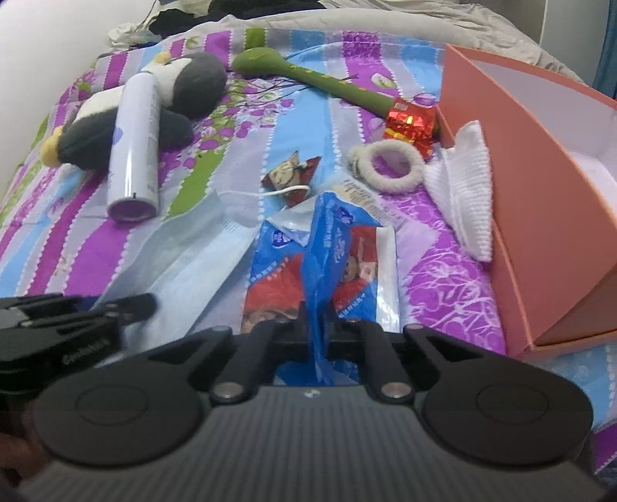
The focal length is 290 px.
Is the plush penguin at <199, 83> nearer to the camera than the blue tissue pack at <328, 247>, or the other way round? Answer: blue tissue pack
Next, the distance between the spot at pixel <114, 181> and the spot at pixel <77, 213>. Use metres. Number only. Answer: 0.122
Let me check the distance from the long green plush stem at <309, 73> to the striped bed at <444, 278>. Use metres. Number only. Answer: 0.386
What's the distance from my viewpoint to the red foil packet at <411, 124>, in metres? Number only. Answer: 0.305
